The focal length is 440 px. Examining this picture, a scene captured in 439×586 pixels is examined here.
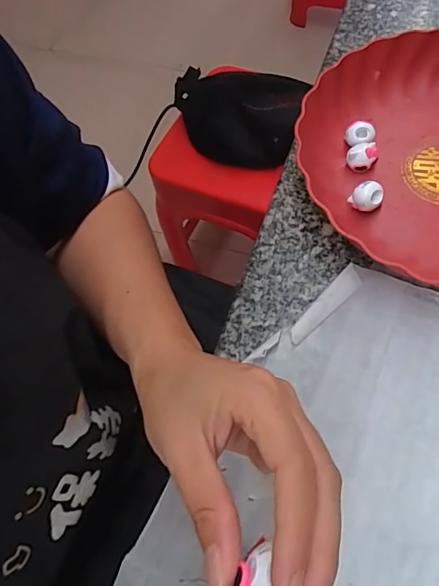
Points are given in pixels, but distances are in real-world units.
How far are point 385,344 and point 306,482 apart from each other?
152 mm

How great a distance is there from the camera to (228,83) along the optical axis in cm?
65.5

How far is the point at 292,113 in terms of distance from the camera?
2.094 feet

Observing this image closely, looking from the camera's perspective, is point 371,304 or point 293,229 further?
point 293,229

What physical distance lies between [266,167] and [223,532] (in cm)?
57.7

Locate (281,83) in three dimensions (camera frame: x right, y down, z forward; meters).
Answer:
(0.094, -0.321, 0.618)

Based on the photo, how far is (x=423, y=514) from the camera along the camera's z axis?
0.265 m

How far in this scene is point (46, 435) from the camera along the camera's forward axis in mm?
270

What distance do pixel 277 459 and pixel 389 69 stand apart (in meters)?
0.348

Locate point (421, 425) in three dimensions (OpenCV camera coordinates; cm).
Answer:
(12.6, 7.8, 27.8)

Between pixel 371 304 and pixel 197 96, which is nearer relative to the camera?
pixel 371 304

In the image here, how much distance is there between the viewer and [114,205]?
1.161ft

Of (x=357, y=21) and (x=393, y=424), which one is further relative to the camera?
(x=357, y=21)

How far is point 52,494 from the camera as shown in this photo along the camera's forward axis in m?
0.296

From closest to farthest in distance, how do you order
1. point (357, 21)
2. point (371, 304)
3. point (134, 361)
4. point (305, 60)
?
point (134, 361)
point (371, 304)
point (357, 21)
point (305, 60)

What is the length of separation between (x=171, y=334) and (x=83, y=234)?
0.366ft

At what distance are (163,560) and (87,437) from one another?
0.079 meters

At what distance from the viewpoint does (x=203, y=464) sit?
203mm

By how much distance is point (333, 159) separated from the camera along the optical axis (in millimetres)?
353

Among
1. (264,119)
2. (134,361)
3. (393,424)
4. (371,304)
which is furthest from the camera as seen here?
(264,119)

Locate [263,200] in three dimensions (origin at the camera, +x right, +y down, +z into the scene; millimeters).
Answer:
(70, -147, 660)

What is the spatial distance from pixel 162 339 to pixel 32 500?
0.111 m

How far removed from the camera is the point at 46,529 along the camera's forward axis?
0.299m
